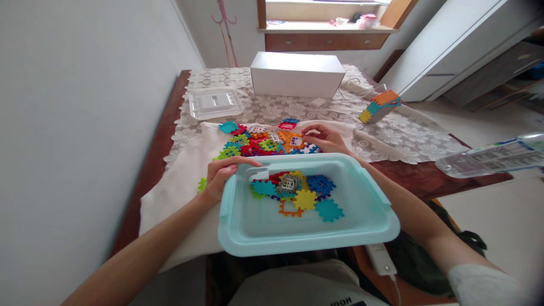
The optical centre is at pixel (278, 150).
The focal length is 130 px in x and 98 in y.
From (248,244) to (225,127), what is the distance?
1.228 ft

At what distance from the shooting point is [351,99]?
597 millimetres

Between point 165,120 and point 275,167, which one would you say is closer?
point 275,167

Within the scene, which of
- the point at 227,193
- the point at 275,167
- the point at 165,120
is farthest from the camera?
the point at 165,120

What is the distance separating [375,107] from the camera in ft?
1.44

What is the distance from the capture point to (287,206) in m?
0.29

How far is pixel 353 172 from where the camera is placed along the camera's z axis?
254 mm

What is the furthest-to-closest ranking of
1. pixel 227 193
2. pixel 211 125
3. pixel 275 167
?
pixel 211 125, pixel 275 167, pixel 227 193

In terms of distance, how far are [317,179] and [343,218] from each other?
0.372 feet

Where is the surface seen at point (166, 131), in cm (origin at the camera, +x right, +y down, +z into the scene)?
(-36.9, -8.3, 44.3)

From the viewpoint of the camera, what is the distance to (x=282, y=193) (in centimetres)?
29.8

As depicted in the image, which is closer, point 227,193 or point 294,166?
point 227,193

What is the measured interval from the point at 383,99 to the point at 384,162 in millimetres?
254

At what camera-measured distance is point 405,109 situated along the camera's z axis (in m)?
0.54

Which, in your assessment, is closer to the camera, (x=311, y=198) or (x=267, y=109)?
(x=311, y=198)

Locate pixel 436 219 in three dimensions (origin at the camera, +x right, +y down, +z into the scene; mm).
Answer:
(313, 181, 266)

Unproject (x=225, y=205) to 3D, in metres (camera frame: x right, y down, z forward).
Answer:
(-0.078, 0.104, 0.194)

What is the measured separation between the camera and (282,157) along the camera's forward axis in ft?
0.87

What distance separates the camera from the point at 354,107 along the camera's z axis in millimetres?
562

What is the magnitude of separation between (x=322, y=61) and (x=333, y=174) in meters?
0.59

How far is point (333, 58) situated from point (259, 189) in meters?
0.73

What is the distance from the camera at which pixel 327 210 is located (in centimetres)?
29.5

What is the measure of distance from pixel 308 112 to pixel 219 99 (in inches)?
14.13
